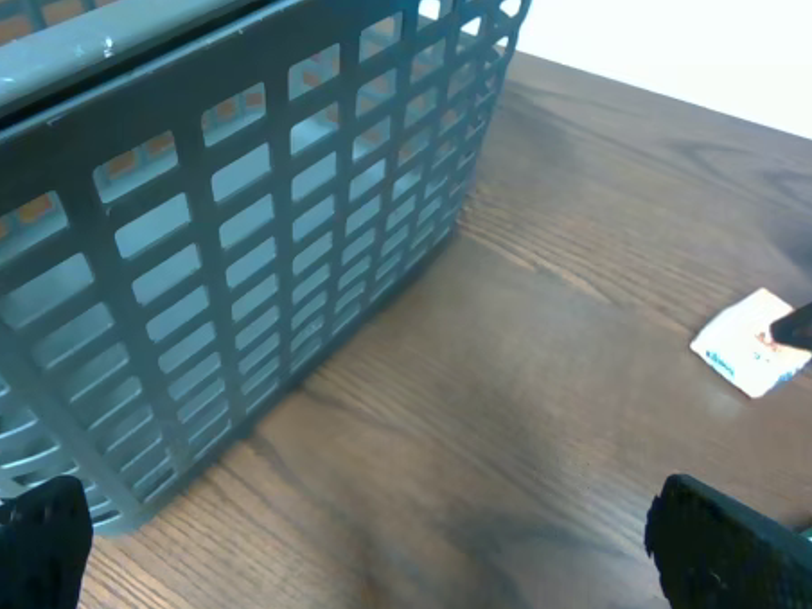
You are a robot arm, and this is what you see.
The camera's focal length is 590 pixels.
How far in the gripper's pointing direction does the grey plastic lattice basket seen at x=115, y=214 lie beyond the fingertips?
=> 9 cm
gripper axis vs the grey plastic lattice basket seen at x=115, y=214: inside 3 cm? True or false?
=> false
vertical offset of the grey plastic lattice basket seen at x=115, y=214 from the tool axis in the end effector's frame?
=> up by 2 cm
